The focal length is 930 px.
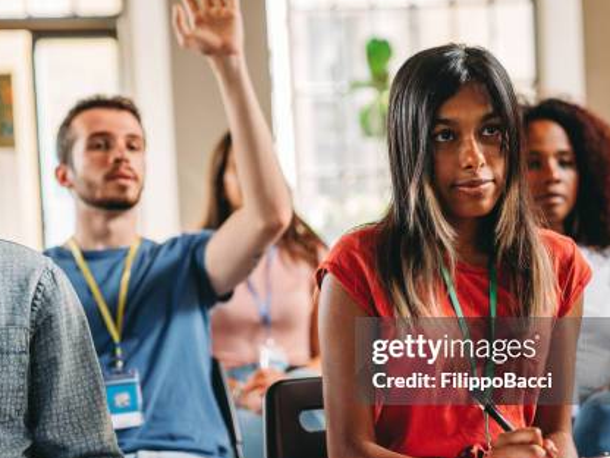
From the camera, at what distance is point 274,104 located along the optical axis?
5791 millimetres

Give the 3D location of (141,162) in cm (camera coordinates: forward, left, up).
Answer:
(244, 43, 18)

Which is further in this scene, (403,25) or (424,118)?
(403,25)

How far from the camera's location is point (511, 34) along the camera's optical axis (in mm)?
6681

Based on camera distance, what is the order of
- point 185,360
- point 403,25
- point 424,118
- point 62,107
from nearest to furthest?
1. point 424,118
2. point 185,360
3. point 62,107
4. point 403,25

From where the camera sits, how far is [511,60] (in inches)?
263

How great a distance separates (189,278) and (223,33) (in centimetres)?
65

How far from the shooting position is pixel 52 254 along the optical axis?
2356mm

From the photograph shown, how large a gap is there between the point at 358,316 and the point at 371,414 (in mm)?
151

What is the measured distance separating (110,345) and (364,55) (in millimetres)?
4551

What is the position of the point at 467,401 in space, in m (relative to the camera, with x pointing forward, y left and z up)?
(1.37, -0.24, -0.25)

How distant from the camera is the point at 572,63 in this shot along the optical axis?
254 inches

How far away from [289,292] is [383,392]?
5.31 ft

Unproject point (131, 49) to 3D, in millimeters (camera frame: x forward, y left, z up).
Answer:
(5772, 1079, 1115)

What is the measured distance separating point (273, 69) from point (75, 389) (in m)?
4.41

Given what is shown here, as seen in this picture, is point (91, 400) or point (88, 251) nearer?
point (91, 400)

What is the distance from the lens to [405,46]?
21.2ft

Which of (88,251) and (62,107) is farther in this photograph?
(62,107)

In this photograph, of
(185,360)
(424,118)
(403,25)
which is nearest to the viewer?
(424,118)

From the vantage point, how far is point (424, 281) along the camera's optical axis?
4.69 ft

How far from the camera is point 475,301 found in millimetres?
1457

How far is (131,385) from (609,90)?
5.15 m

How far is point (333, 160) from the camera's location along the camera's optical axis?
633 cm
